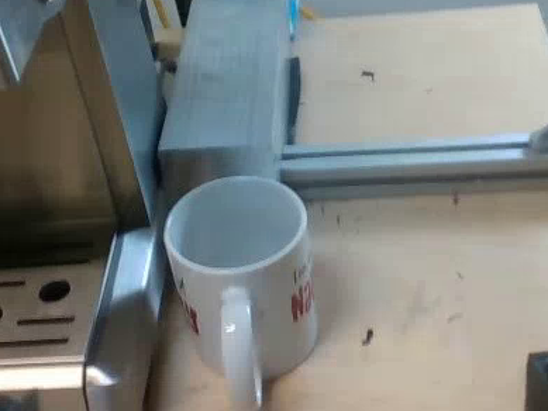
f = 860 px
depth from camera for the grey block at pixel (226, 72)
62.5 centimetres
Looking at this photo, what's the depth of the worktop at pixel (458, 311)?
53.8 centimetres
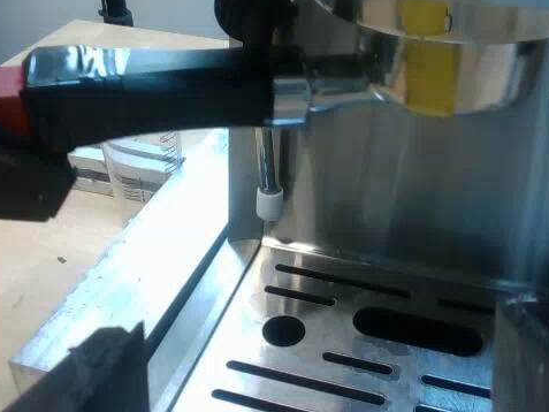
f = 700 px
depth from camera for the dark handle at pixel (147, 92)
20.7 centimetres
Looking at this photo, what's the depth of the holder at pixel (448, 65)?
20.5 centimetres
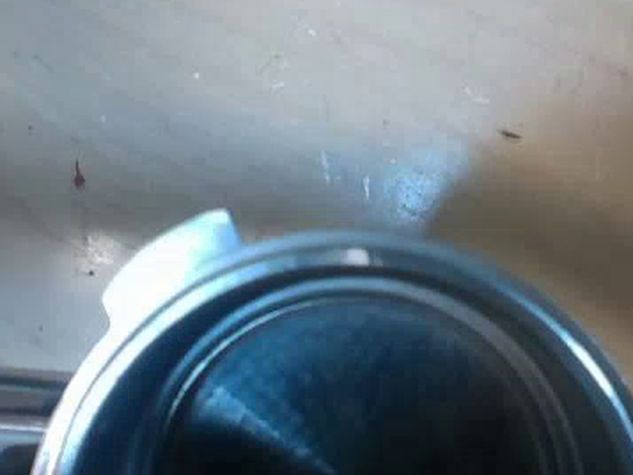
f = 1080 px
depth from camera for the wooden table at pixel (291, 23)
24.4 centimetres
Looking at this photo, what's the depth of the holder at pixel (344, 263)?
10.1 centimetres
